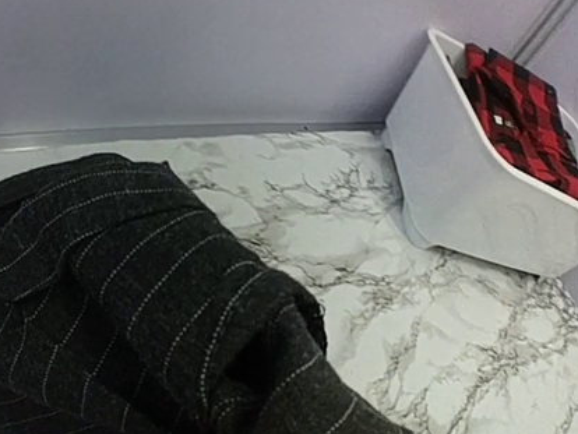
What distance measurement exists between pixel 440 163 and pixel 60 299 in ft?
1.55

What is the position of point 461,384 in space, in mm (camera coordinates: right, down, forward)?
(188, 179, 465)

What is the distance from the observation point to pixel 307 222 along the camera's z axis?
50.4 cm

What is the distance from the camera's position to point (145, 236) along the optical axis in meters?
0.10

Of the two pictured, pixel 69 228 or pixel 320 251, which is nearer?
pixel 69 228

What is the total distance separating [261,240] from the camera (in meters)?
0.46

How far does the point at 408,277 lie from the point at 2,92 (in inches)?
18.28

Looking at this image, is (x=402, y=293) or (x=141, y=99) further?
(x=402, y=293)

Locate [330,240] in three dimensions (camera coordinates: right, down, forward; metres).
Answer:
(0.044, 0.025, 0.503)

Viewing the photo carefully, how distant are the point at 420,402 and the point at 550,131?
43.1cm

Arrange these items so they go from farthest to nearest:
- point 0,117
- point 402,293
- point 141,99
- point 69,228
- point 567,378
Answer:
point 567,378 → point 402,293 → point 141,99 → point 0,117 → point 69,228

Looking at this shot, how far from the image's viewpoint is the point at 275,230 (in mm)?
476

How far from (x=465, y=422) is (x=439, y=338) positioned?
9.7cm

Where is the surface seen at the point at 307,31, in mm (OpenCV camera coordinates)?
(23, -201, 487)

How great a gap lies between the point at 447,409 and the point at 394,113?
398 millimetres

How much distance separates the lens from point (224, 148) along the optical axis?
51.4cm

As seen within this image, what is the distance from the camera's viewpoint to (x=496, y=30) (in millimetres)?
655

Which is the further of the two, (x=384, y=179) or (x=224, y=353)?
(x=384, y=179)

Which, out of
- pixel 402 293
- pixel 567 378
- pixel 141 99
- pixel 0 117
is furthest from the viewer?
pixel 567 378

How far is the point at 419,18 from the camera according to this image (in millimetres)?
552

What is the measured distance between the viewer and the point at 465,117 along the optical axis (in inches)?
18.44

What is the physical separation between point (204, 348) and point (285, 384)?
1.7 centimetres

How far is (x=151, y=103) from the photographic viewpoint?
0.47 metres
